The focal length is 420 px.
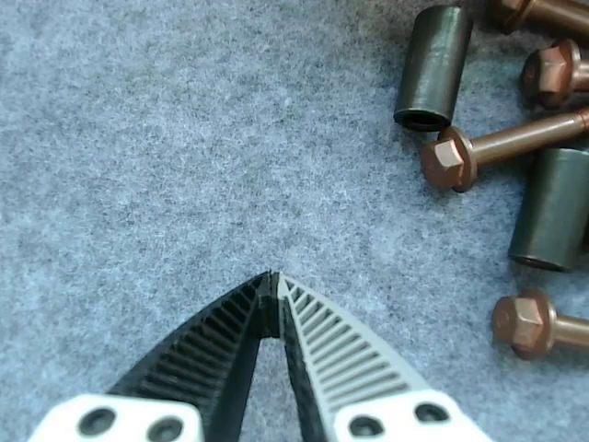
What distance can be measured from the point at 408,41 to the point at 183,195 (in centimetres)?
8.3

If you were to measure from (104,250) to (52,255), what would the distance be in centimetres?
1.6

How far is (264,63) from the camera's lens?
12.9 centimetres

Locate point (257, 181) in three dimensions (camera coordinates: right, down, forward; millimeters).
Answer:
(-9, -11, 127)

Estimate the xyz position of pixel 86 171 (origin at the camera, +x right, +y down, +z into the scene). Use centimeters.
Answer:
(-6.1, -1.4, 12.8)

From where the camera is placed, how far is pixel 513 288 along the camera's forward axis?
12.3 cm

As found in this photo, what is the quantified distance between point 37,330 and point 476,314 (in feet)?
0.423

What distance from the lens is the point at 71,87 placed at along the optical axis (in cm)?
13.0

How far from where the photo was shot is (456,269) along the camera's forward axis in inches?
4.86

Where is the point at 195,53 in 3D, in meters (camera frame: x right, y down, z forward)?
(-0.029, -0.050, 0.130)

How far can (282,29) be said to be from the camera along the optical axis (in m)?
0.130

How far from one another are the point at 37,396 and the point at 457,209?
0.443 ft

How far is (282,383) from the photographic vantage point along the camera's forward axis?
122mm

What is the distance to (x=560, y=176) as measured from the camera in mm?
112

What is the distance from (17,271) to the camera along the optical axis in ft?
0.411

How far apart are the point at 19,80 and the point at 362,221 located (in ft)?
0.376

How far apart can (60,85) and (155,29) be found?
0.112 ft

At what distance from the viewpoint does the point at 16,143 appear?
0.422ft
